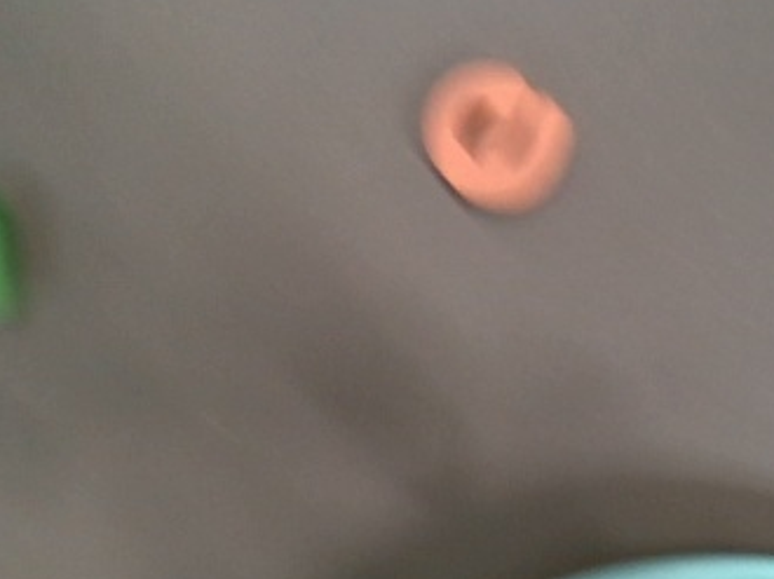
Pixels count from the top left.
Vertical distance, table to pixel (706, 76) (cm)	0
